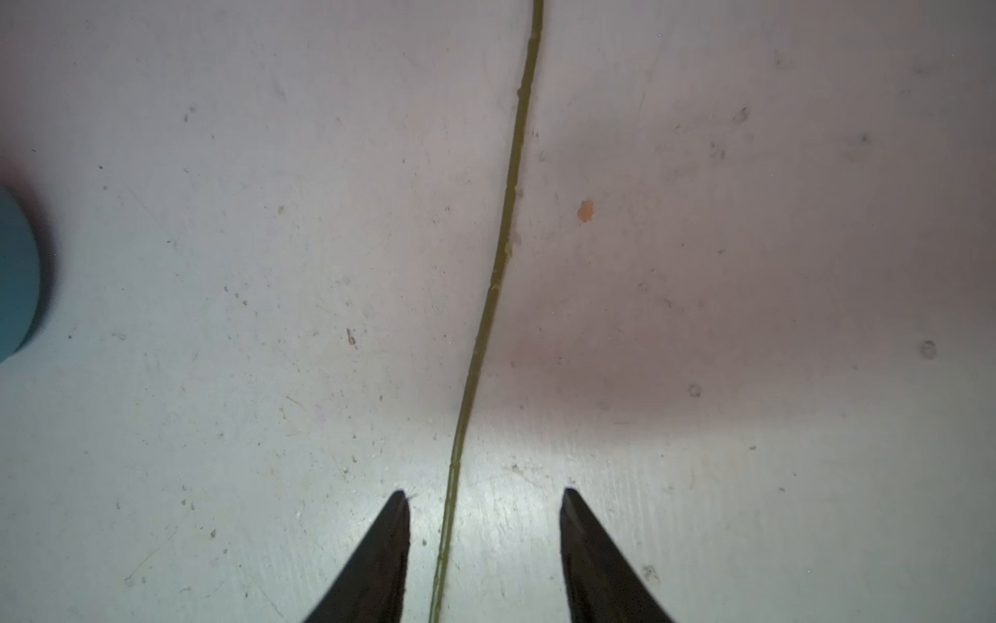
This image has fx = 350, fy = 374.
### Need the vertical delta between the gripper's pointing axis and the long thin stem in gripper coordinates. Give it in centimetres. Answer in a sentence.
To line the gripper up with the long thin stem in its own frame, it must move 2.7 centimeters up.

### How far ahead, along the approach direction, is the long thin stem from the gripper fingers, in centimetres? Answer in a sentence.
The axial distance from the jaws to the long thin stem is 6.8 centimeters.

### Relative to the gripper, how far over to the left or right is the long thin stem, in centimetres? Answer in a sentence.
Measured sideways from the fingers, the position of the long thin stem is 0.8 centimeters right.

